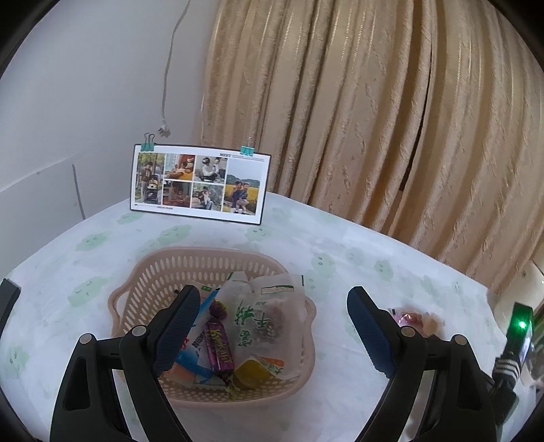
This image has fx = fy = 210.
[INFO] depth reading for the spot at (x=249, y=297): 18.8cm
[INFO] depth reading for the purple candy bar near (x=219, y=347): 14.3cm
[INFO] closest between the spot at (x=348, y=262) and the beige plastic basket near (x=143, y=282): the beige plastic basket near (x=143, y=282)
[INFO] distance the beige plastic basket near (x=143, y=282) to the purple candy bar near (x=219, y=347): 10.8cm
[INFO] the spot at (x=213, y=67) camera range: 81.1cm
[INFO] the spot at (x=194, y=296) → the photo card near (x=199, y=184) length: 33.1cm
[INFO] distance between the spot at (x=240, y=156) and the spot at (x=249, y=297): 28.7cm
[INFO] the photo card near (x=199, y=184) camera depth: 38.9cm
